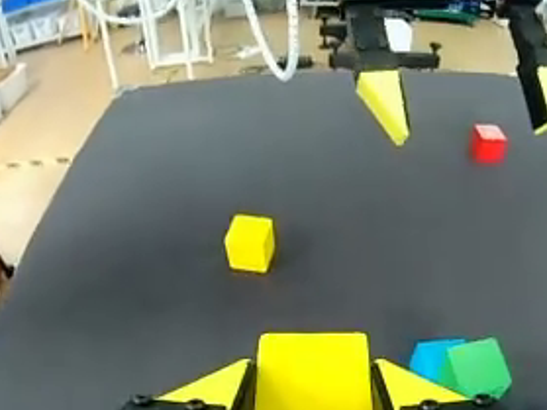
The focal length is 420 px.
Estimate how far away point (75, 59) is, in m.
2.94
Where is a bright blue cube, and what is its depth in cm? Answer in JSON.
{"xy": [426, 361], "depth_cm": 22.9}
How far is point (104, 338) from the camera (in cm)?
26.5
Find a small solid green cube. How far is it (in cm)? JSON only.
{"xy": [475, 367], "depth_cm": 19.3}
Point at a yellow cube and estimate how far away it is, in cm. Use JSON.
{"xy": [248, 240], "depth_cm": 30.4}
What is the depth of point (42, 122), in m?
2.13
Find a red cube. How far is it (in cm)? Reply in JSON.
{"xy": [487, 150], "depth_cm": 43.0}
